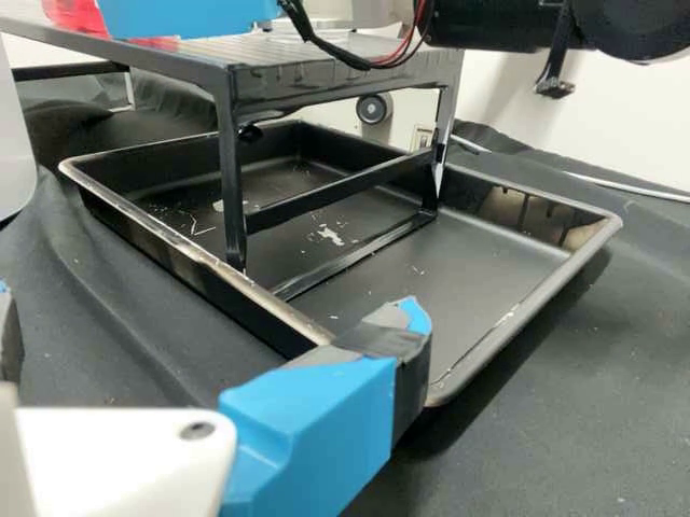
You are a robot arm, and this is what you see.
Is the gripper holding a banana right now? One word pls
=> No
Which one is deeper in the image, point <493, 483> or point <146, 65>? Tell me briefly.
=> Between point <146, 65> and point <493, 483>, the object deeper in the scene is point <146, 65>.
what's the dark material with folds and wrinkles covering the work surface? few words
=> a black cloth
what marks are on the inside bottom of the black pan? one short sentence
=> It has scattered whitish flecks and scuff-like marks.
